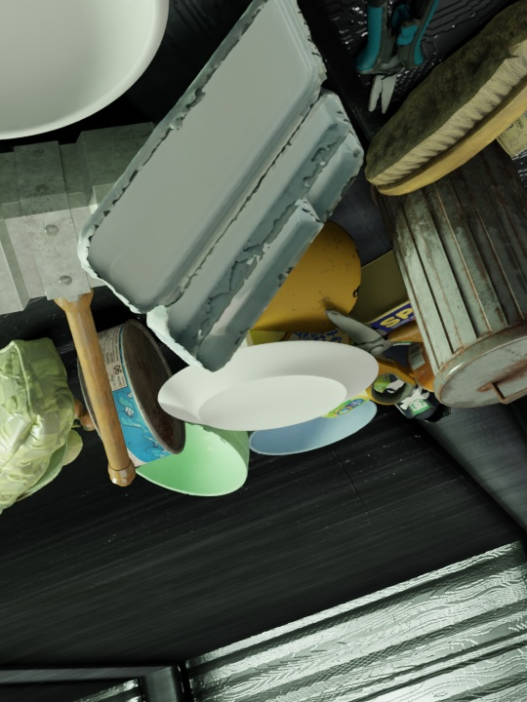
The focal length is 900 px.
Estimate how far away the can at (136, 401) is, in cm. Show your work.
Endpoints: (126, 321), (162, 458)
True size ≈ 12.9 cm
Size in pixels = √((162 − 126)² + (458 − 321)²) = 142 px
Depth = focal length × true size / size in pixels = 900 × 12.9 / 142 = 81.8 cm
